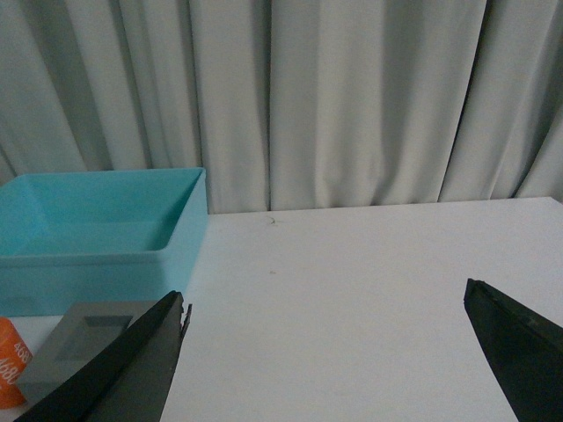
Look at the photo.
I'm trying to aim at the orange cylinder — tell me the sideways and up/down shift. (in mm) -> Left by 267 millimeters; down by 214 millimeters
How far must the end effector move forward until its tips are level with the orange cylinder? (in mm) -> Approx. 148 millimeters
